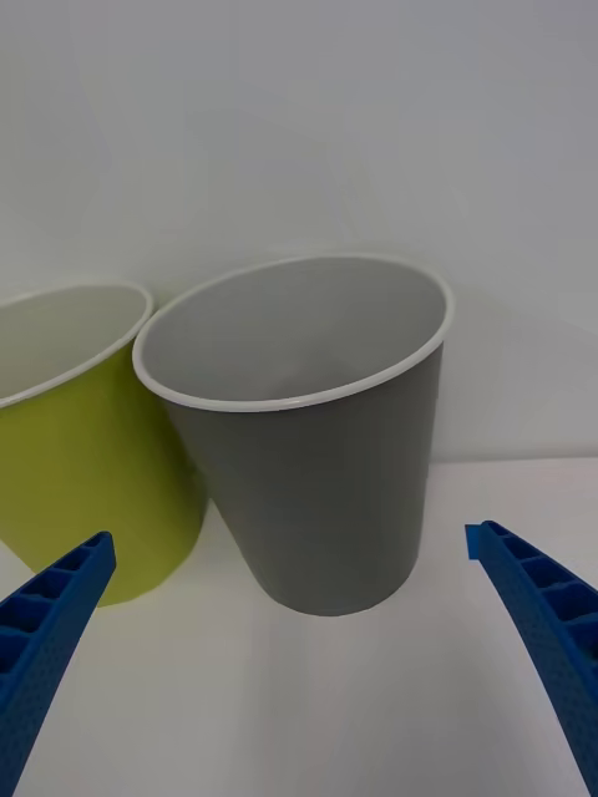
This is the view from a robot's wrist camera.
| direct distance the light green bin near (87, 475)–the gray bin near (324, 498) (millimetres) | 168 |
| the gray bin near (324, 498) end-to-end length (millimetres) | 263 |
